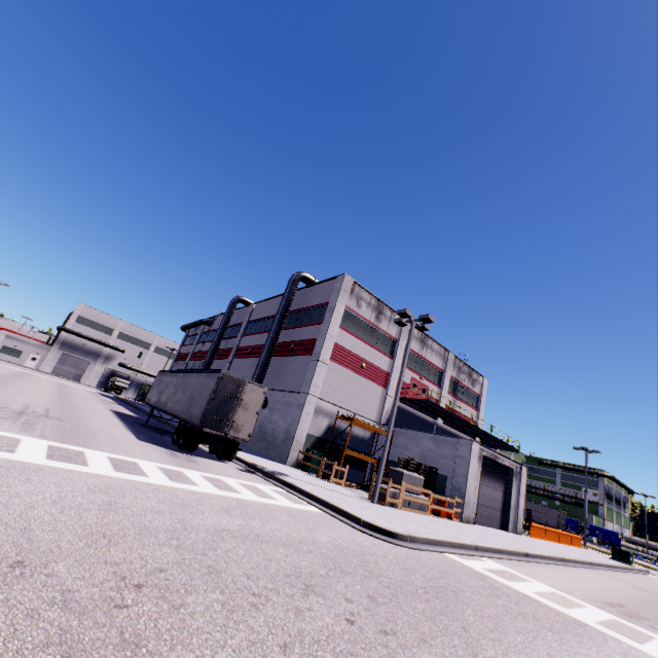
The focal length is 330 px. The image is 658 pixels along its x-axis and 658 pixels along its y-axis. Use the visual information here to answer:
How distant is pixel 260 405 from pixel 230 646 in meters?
13.9

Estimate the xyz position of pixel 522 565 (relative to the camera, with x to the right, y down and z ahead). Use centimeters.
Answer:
(761, 930, 1291)

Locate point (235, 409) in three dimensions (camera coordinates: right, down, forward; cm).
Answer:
(-435, 378, 1540)

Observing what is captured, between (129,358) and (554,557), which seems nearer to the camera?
(554,557)

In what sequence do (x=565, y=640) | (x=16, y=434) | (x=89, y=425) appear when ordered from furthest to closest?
(x=89, y=425) > (x=16, y=434) > (x=565, y=640)

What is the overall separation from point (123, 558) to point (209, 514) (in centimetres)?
307

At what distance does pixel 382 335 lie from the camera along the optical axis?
29297 mm

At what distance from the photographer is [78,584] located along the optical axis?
3.33 m

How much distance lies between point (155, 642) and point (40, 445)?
7.93 meters

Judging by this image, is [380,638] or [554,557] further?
[554,557]

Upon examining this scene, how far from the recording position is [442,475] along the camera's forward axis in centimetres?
2222

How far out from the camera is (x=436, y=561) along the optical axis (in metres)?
9.10

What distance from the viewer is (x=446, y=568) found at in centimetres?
877

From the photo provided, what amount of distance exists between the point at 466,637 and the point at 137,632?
15.2 feet

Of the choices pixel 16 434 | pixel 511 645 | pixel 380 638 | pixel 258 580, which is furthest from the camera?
pixel 16 434

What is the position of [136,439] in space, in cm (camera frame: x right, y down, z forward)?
(-846, 485, 1444)

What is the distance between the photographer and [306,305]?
29.5m

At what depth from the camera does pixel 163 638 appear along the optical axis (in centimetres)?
294

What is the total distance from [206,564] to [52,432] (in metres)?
9.11

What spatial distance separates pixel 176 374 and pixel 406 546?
60.1 feet

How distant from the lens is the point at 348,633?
398cm

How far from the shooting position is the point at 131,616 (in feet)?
10.2

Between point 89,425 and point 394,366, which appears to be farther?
point 394,366
